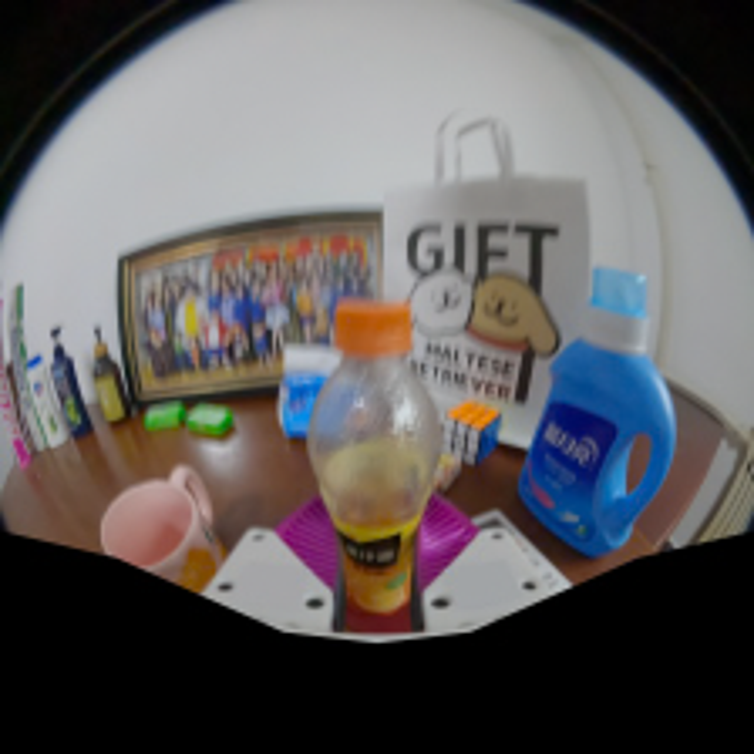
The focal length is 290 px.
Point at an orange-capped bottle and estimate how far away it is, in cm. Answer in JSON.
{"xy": [375, 432], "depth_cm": 9.5}
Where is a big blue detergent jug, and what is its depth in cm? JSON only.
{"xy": [607, 392], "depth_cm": 16.5}
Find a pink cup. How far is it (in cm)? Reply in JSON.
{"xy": [159, 526], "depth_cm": 16.8}
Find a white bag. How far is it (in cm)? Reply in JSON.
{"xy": [493, 274], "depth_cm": 32.2}
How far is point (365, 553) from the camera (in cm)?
11.5
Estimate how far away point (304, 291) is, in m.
0.53
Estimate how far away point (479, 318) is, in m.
0.35
